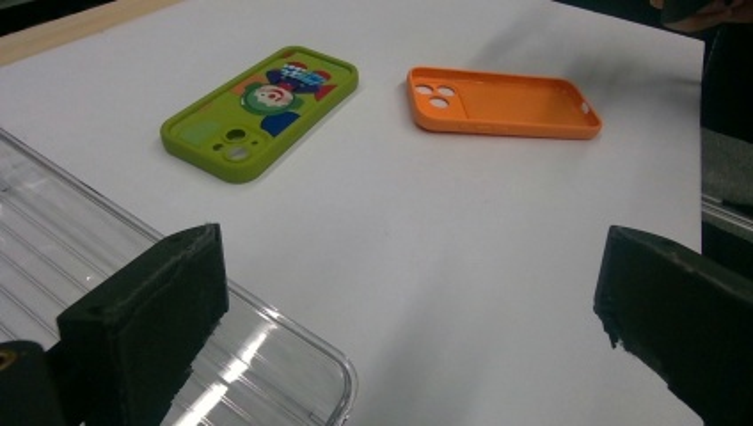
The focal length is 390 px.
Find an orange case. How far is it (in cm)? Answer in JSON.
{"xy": [464, 102], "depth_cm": 32.2}
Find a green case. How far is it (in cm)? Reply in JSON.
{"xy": [231, 134], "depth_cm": 25.5}
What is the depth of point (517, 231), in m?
0.239
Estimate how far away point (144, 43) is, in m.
0.339
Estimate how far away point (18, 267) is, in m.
0.190
